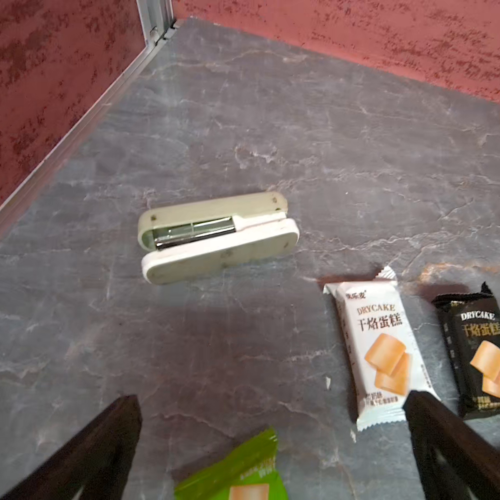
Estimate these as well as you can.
**In this picture, how far from the camera is the pale grey stapler-like bar near (219, 236)?
(A) 258 mm
(B) 179 mm**
B

**vertical gripper-frame offset to the pale grey stapler-like bar near (219, 236)?**
13 mm up

**Where is the green packet near (230, 476) vertically relative to where my hand is pointing, in the wrist camera image?
(A) 66 mm down
(B) 66 mm up**
A

**Do I correct left or right to get aligned with the white packet near (374, 346)?
(A) left
(B) right**
B

**Which side of the fingers is the green packet near (230, 476) on, and how far over?
(A) 21 mm to the left
(B) 21 mm to the right**
A

**From the fingertips, how far forward (along the gripper axis) is the white packet near (374, 346)?
(A) 101 mm
(B) 66 mm**
B

